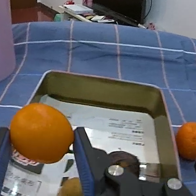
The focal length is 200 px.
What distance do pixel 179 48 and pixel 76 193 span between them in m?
0.345

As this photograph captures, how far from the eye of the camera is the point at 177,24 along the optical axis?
1400mm

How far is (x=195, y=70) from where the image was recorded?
37.7 centimetres

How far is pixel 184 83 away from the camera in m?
0.358

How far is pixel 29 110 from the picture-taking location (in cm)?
10.9

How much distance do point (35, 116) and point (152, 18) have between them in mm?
1717

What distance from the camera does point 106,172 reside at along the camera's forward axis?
0.273 feet

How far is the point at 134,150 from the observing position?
8.64 inches

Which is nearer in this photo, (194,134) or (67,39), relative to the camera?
(194,134)

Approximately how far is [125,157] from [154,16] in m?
1.637

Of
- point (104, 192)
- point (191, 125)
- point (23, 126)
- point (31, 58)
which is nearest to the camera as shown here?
point (104, 192)

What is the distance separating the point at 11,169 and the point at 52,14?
363.4 cm

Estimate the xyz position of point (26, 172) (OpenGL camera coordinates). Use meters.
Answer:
(-0.063, -0.071, -0.170)

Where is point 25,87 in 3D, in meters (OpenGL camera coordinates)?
(-0.109, 0.015, -0.289)

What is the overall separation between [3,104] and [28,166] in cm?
11.1

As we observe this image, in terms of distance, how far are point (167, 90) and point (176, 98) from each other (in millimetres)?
23

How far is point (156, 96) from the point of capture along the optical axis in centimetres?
24.6

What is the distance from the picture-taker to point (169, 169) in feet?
0.564

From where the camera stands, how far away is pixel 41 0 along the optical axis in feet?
12.388

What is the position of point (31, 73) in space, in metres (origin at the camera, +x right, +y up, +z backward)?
(-0.111, 0.041, -0.322)

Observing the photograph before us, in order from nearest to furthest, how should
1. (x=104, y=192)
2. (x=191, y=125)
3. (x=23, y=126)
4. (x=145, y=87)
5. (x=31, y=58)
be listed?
1. (x=104, y=192)
2. (x=23, y=126)
3. (x=191, y=125)
4. (x=145, y=87)
5. (x=31, y=58)

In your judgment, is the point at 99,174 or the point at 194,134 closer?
the point at 99,174

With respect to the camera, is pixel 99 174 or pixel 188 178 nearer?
pixel 99 174
